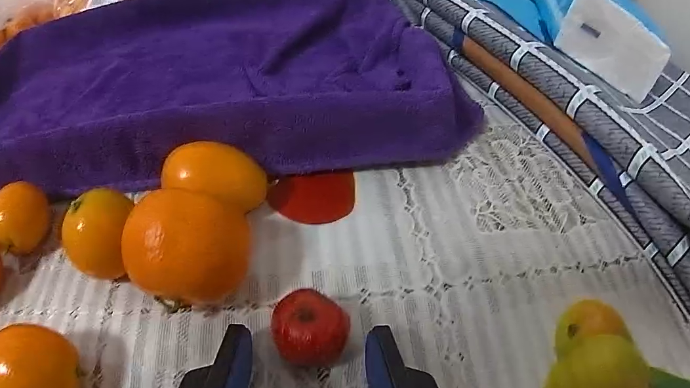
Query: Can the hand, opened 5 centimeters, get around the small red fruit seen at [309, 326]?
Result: yes
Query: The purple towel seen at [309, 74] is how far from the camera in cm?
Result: 22.1 centimeters.
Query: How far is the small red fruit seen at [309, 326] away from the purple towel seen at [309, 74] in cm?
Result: 16.1 centimeters
